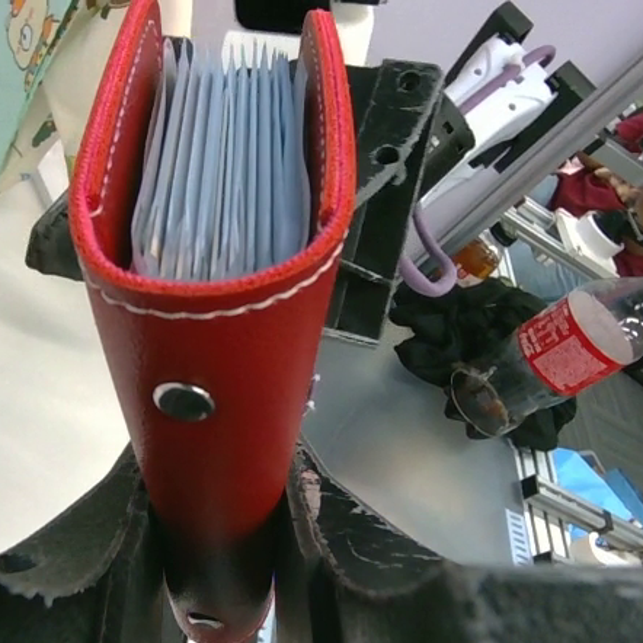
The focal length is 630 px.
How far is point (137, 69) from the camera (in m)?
0.082
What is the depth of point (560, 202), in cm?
157.4
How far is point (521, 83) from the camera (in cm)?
43.3
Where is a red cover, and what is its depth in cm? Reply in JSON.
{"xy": [221, 335], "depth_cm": 6.1}
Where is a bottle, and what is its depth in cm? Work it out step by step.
Position in the image: (585, 338)
Opposite edges: (555, 303), (597, 381)
Span in pixels = sqrt((597 - 555)^2 + (381 - 303)^2) = 89 px
True span ≈ 10.3 cm
Distance = focal length * true span / span in pixels = 630 * 10.3 / 89 = 72.9 cm
